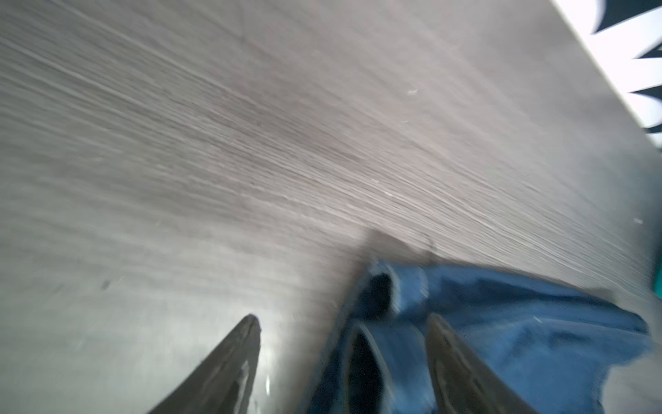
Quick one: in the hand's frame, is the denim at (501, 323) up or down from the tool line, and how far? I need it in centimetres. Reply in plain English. The gripper should go 9.7 centimetres down.
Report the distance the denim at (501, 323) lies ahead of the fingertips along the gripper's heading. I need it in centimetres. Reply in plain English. Still 7.6 centimetres.
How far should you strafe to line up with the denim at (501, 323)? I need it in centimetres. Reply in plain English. Should be 14.9 centimetres right.
